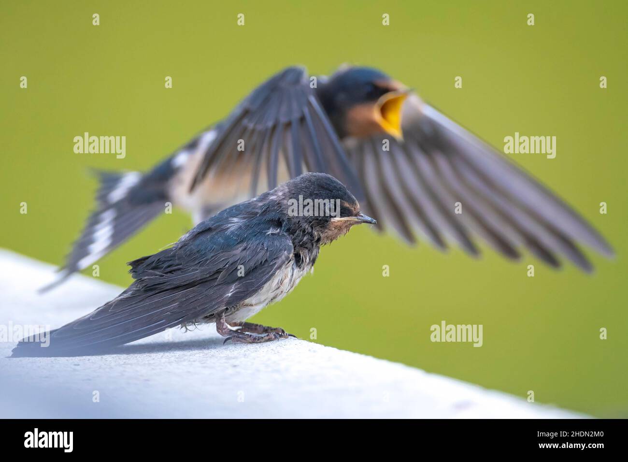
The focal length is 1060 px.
* **depth of the flying swallow located at (362, 157):** 490 mm
* **range to the surface at (150, 397):** 284 mm
* **the flying swallow located at (362, 157)–the surface at (322, 224) distance:** 158 mm
* **the surface at (234, 252) depth (from camera):** 326 mm
* **camera range to the surface at (227, 152):** 413 mm
